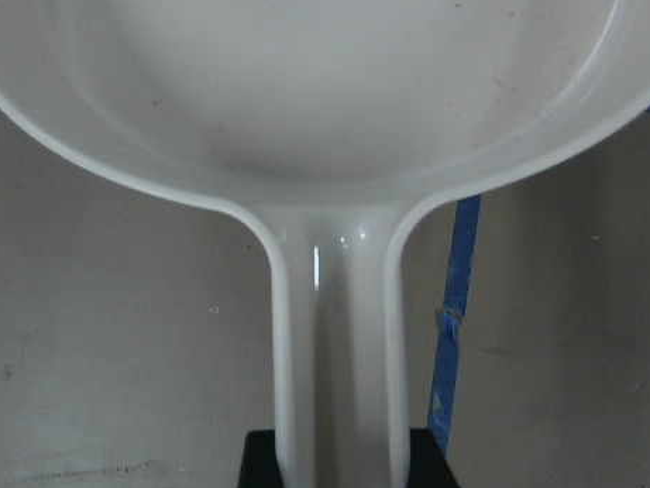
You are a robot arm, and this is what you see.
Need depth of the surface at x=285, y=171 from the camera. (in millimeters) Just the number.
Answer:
214
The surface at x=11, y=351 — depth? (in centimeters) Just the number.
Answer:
31
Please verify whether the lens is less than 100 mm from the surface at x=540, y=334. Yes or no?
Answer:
no
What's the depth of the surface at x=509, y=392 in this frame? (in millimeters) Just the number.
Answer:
295
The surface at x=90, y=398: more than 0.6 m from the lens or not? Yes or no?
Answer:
no
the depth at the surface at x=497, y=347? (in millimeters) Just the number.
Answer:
296
